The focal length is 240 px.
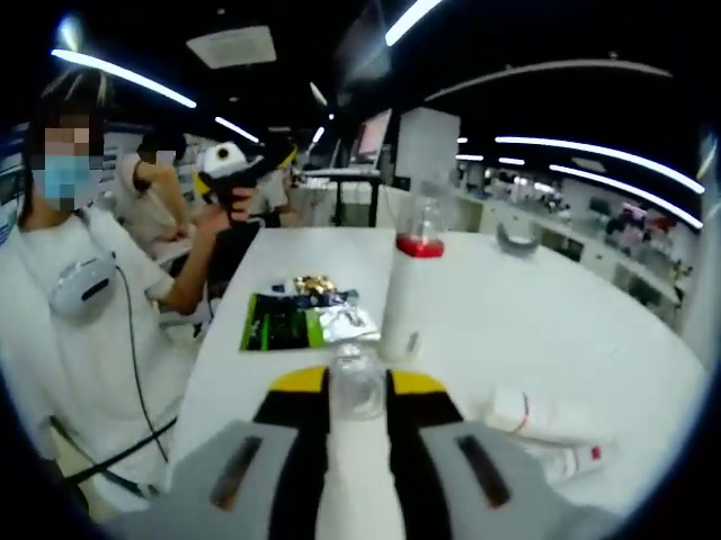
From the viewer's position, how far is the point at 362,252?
0.535 meters

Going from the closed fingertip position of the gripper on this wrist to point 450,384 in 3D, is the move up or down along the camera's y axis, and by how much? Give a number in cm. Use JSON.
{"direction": "down", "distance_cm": 6.3}

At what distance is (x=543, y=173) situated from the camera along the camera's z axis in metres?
3.548

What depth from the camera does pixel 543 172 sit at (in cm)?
354.4

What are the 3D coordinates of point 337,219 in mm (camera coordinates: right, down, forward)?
(-171, -381, 1869)

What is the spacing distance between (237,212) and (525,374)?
1.679 ft

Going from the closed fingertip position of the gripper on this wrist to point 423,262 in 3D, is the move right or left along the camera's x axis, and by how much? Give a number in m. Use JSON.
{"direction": "right", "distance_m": 0.040}

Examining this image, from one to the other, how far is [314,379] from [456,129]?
550.3cm

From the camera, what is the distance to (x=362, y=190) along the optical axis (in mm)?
2068

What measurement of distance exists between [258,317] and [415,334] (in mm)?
187

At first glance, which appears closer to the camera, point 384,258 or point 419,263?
point 419,263

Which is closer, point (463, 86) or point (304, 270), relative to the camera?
point (304, 270)

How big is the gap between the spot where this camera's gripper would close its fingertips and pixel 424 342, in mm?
158

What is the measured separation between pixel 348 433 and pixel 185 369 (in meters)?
0.334

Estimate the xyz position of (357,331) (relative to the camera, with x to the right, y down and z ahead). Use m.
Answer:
(-0.001, 0.075, 0.270)

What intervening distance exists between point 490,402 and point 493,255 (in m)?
0.570

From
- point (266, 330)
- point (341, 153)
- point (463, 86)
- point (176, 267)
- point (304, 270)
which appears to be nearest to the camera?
point (266, 330)

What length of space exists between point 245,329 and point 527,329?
40.5 cm

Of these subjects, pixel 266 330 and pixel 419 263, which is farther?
pixel 266 330

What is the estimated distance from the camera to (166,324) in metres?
0.473

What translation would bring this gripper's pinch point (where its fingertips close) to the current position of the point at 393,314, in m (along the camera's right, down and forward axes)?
(0.020, -0.012, 0.083)

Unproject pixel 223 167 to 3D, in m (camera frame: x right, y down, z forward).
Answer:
(-0.233, -0.173, 0.333)

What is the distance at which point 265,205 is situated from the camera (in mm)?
1555

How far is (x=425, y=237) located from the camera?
183mm

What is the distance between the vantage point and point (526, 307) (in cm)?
35.7

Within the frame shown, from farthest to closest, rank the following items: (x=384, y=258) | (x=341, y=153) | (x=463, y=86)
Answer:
(x=463, y=86) > (x=341, y=153) > (x=384, y=258)

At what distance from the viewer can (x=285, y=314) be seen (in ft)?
0.927
